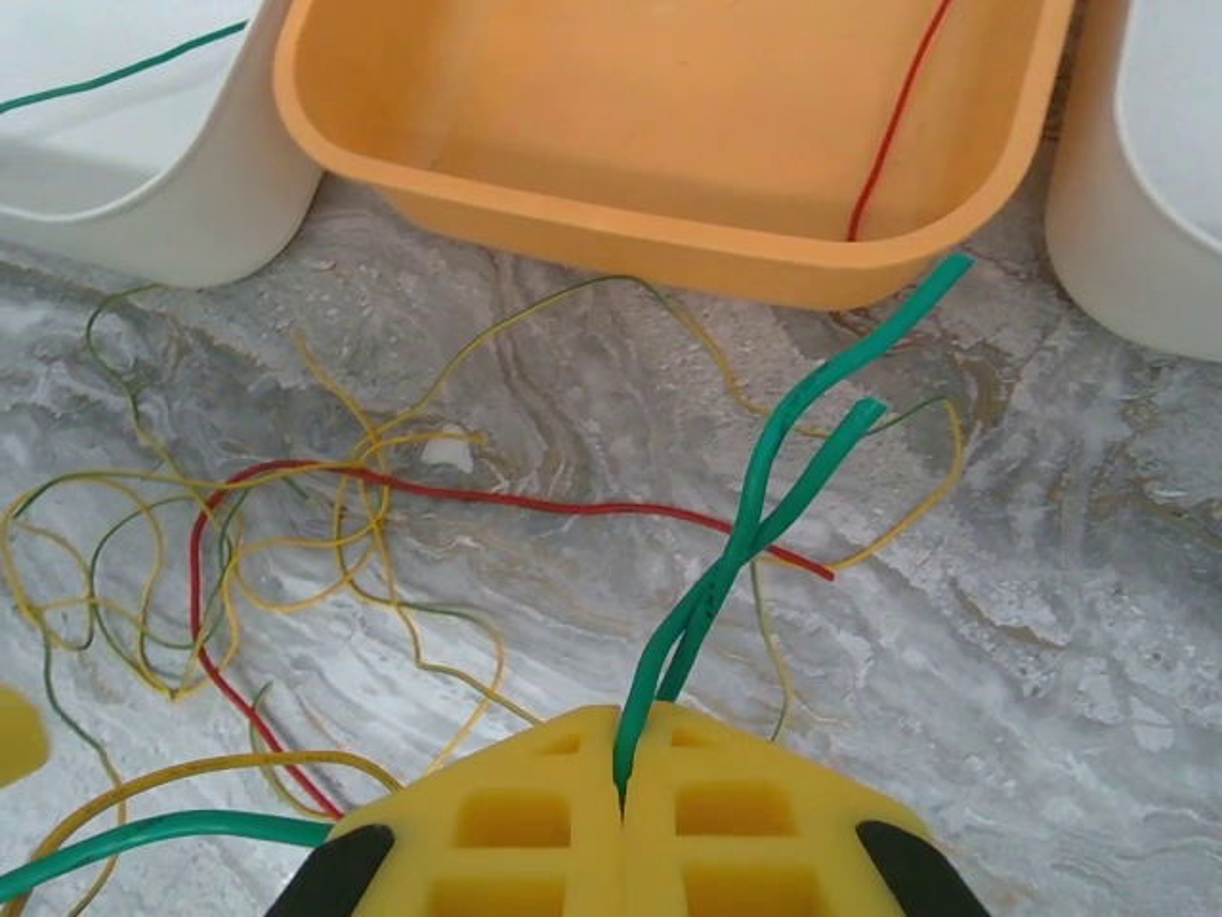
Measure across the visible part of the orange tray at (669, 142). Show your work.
Actual size ≈ 21.9 cm
Edge pixels: (310, 154), (1032, 154)
Size in pixels = 1032 − 310 = 722 px
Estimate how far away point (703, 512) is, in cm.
26.9
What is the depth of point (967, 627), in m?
0.247
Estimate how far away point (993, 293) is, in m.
0.270
